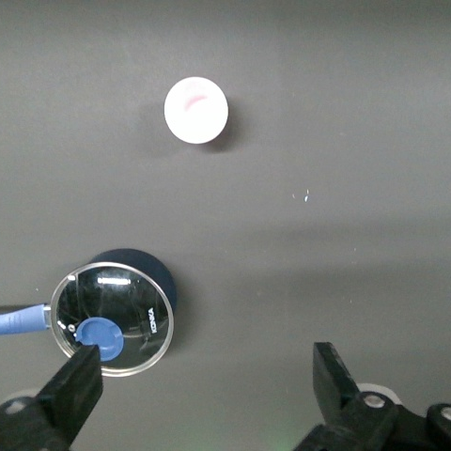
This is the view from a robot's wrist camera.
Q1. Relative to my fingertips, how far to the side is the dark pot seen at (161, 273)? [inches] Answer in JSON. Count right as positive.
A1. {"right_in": -3.7}

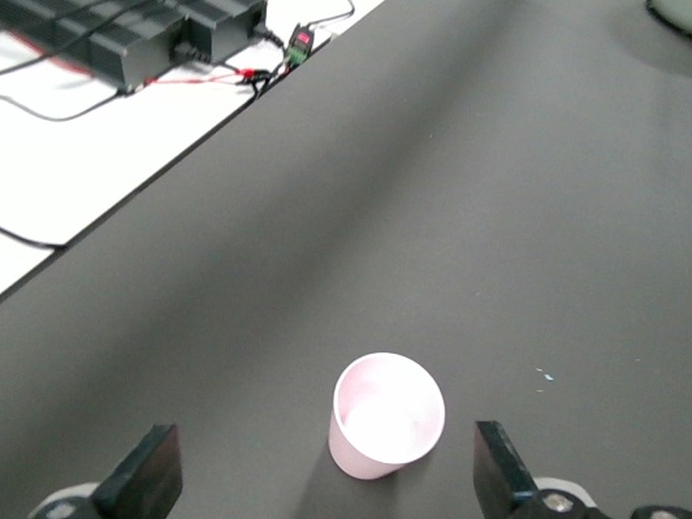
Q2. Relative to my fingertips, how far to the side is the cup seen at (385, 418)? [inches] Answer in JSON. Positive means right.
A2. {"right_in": 1.2}

